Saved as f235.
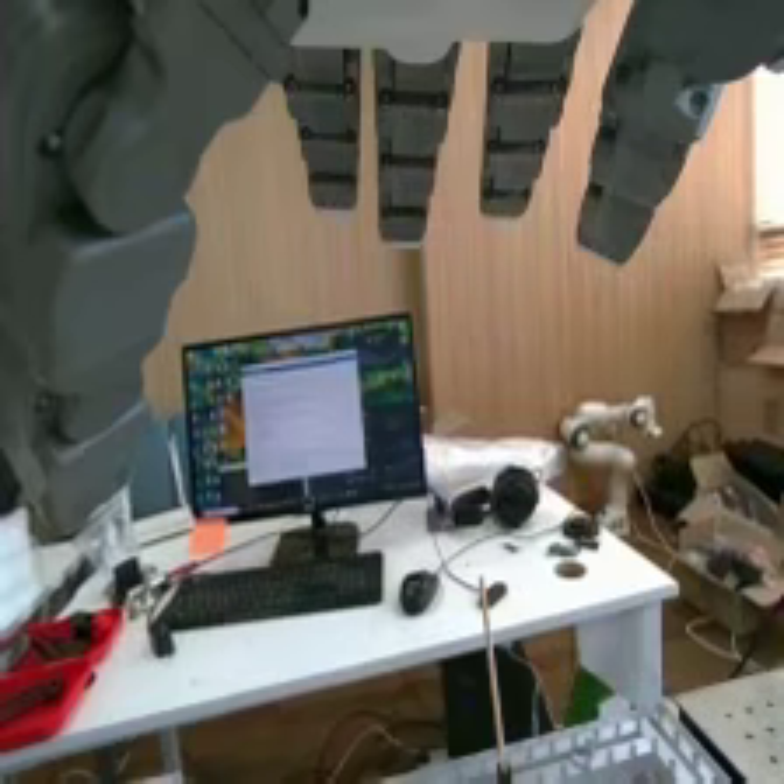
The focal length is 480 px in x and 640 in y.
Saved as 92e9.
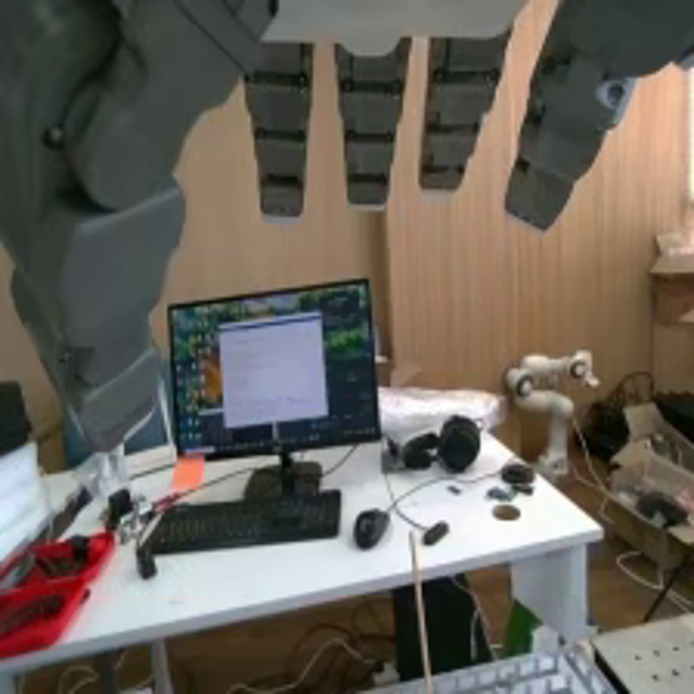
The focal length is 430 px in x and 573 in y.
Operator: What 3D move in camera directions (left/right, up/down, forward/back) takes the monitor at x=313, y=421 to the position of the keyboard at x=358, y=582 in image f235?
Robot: 11.7 cm to the right, 23.3 cm down, 15.9 cm back
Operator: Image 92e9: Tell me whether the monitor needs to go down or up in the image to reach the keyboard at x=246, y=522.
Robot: down
